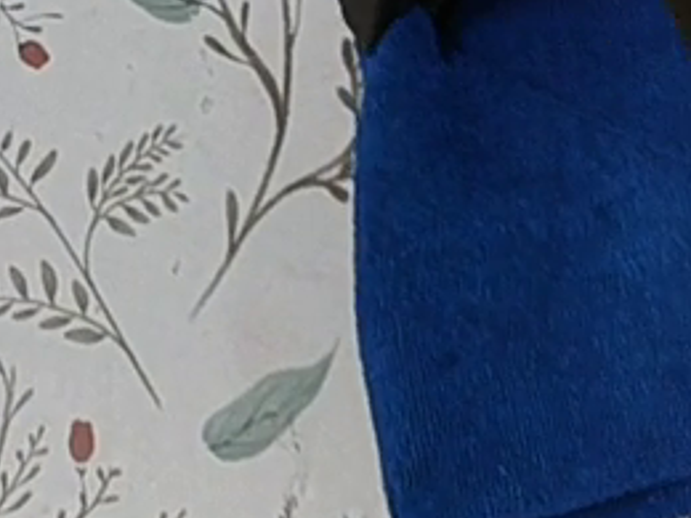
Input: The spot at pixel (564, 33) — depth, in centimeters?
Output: 17.7 centimeters.
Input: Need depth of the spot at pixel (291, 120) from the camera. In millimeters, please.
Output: 188 millimeters.
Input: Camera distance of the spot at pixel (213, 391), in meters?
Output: 0.174 meters.
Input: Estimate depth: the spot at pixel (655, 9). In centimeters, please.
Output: 17.6 centimeters.
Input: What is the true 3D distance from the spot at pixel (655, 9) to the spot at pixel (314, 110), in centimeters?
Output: 7.5 centimeters.
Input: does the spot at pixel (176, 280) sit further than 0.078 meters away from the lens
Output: Yes.
